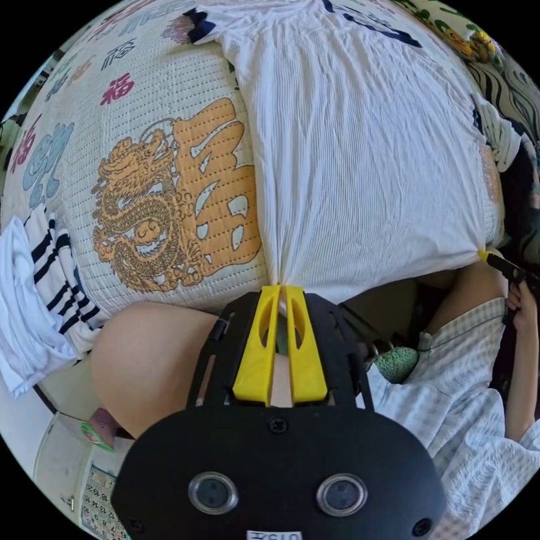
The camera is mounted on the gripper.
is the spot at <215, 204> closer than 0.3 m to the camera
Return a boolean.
True
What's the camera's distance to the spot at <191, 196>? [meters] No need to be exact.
0.17
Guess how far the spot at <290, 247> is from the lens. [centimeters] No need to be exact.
18
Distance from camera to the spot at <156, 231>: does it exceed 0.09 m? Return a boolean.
True
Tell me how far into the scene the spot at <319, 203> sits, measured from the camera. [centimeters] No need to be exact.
18
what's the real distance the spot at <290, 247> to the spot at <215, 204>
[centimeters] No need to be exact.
9
